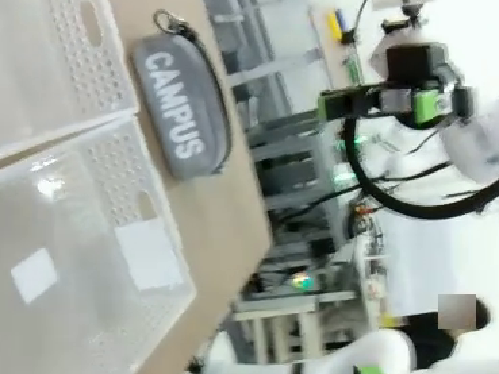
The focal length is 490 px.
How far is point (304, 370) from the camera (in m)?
0.86
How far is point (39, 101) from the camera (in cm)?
46.3
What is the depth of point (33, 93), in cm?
45.3
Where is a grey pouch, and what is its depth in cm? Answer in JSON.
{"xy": [176, 73], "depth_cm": 63.2}
